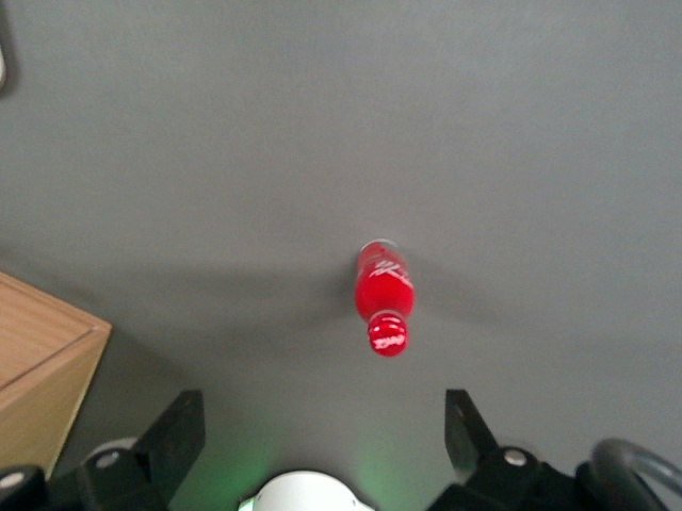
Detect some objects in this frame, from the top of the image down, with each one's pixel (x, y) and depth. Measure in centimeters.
1. red soda bottle: [384, 294]; 31.3 cm
2. wooden box: [51, 349]; 41.0 cm

